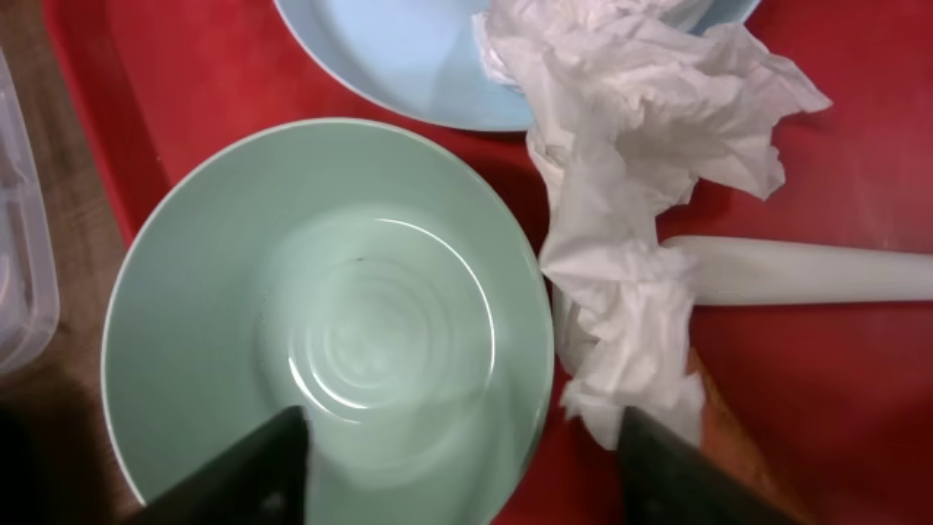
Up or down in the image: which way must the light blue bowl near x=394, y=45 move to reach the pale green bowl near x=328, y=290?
down

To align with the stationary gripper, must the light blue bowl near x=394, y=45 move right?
Yes.

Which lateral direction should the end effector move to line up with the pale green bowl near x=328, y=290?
left

